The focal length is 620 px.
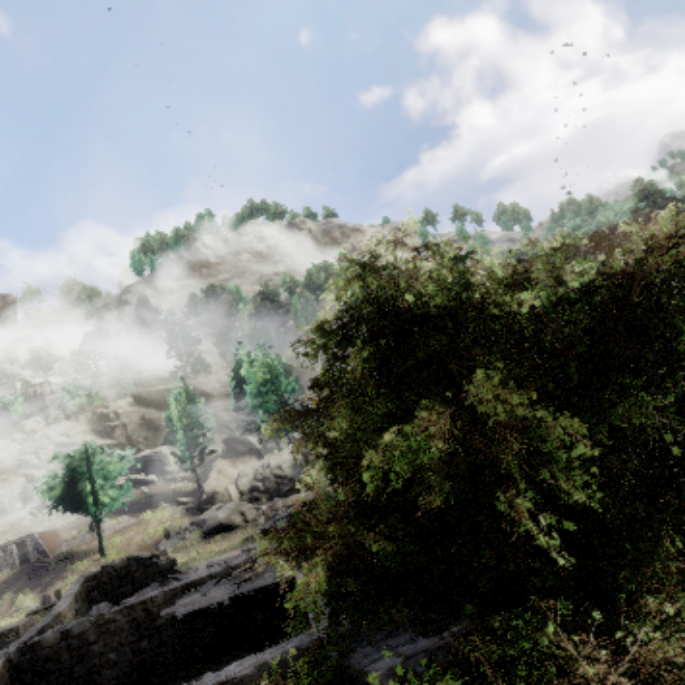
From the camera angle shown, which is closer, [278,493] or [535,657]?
[535,657]

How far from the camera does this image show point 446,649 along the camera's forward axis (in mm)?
6875

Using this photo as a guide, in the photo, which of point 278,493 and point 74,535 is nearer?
point 278,493

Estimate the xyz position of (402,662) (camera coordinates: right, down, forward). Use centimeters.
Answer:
(56, 325, 666)

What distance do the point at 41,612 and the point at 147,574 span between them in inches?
511

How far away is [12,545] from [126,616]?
40.0m

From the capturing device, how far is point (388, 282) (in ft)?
25.1

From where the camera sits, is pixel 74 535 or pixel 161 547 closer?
pixel 161 547

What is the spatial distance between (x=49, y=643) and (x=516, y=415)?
19.2 metres

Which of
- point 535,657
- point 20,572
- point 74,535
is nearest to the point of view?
point 535,657

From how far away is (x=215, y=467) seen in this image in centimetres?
5610

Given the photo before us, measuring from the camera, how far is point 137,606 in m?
20.4

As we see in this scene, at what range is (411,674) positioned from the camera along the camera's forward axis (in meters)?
6.29

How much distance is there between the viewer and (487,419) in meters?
6.85

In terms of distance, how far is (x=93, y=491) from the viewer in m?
46.3

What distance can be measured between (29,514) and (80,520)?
1652 cm

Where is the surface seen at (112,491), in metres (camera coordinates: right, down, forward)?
(-18.63, 11.78, 48.96)

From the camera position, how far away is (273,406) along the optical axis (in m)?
57.5

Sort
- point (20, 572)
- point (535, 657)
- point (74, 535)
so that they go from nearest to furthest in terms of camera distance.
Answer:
point (535, 657), point (20, 572), point (74, 535)

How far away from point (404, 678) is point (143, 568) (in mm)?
26427

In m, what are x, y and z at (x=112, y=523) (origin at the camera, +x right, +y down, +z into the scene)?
(-20.60, 15.90, 54.32)

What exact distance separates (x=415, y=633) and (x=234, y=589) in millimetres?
14021

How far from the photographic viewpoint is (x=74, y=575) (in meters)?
43.5
